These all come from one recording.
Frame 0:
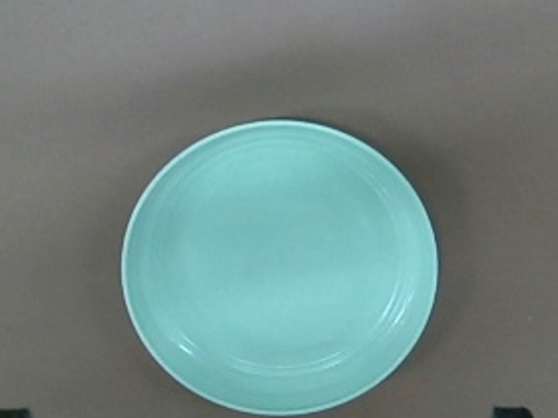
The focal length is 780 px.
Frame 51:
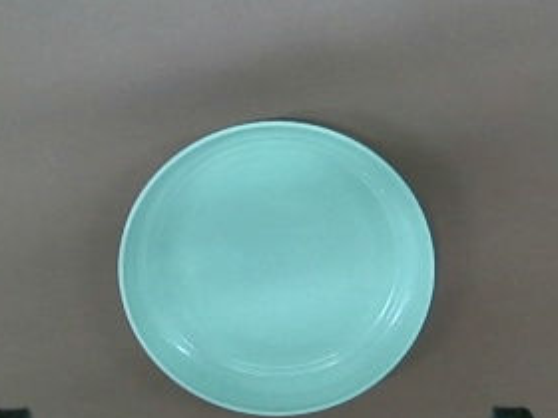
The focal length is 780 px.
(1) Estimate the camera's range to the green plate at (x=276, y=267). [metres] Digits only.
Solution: 0.516
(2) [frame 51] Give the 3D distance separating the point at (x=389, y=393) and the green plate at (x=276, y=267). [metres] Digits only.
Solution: 0.123
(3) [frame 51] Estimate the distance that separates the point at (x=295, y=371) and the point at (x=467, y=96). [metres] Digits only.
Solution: 0.216
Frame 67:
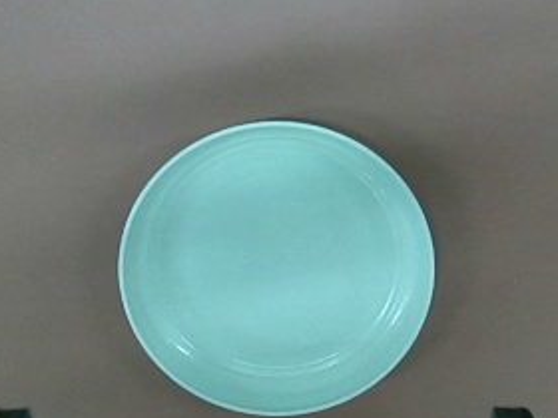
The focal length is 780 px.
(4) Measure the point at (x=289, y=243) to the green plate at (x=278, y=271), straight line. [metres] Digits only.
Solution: 0.021
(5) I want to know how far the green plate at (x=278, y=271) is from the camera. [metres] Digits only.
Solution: 0.517
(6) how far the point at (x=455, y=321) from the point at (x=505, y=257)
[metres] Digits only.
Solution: 0.056
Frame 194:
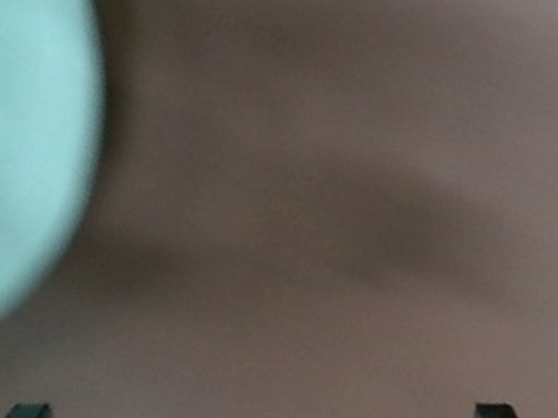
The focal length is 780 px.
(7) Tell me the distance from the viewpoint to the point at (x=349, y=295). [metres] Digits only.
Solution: 0.248
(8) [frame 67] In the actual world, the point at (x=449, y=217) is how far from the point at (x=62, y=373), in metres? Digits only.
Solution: 0.284
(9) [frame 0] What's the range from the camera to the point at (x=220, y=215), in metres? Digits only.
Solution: 0.506
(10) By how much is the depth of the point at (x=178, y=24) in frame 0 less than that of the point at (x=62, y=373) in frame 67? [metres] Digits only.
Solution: 0.075
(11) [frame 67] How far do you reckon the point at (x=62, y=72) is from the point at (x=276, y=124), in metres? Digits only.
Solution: 0.140
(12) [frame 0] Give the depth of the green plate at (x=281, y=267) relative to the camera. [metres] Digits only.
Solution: 0.515
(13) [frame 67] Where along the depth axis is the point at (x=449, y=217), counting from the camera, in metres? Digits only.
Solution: 0.507
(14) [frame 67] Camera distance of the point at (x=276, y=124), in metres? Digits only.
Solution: 0.465
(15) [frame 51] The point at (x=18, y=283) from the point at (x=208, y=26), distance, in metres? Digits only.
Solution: 0.215
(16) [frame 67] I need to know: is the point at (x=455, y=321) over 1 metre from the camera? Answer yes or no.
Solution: no
